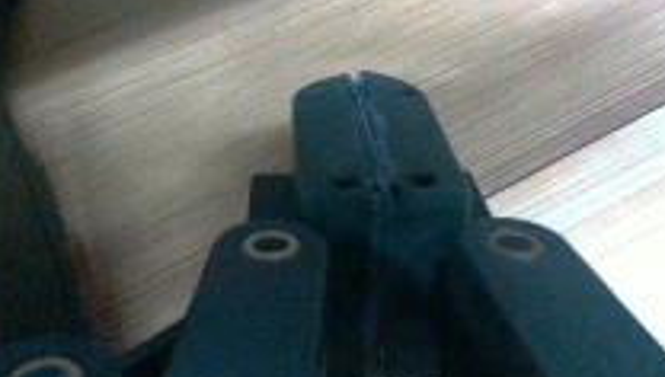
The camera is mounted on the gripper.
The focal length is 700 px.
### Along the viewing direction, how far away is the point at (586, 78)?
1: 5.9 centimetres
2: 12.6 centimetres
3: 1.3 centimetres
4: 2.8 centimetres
2

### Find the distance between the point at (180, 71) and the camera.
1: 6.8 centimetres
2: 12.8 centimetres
2

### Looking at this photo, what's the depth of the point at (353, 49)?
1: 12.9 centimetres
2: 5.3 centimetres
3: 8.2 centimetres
1

